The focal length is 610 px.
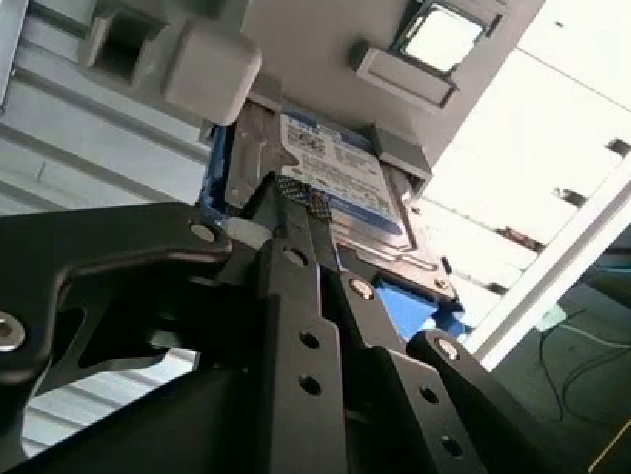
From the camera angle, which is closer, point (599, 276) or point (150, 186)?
point (150, 186)

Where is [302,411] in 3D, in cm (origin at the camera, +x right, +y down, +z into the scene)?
(-0.2, 2.2, 7.7)

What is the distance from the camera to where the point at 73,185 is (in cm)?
38.4

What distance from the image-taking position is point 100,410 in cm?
48.8

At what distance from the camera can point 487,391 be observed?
0.111 m

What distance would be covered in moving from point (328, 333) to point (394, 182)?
23.2 cm

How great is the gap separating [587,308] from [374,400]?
154.7 cm

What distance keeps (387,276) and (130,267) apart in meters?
0.159

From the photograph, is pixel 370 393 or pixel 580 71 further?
pixel 580 71

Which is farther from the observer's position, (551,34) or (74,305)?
(551,34)

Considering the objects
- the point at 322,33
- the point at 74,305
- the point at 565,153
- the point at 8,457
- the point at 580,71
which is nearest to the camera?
the point at 8,457

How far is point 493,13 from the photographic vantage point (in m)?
0.330

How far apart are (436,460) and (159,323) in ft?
0.171

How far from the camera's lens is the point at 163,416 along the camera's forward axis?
0.074 metres

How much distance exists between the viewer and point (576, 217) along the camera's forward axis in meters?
0.418

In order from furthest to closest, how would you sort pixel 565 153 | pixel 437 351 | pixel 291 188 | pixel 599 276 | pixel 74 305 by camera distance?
pixel 599 276 > pixel 565 153 > pixel 291 188 > pixel 437 351 > pixel 74 305

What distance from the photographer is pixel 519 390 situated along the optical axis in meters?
1.660

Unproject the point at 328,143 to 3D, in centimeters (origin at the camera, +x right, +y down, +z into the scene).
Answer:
(0.6, -4.9, 32.6)

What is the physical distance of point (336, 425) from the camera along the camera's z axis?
79 millimetres

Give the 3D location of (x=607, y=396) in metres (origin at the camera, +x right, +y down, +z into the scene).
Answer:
(0.761, 0.420, 1.677)

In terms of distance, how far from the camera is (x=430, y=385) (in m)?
0.099

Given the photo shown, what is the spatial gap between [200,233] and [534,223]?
1.142ft

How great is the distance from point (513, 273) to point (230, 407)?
0.386 metres
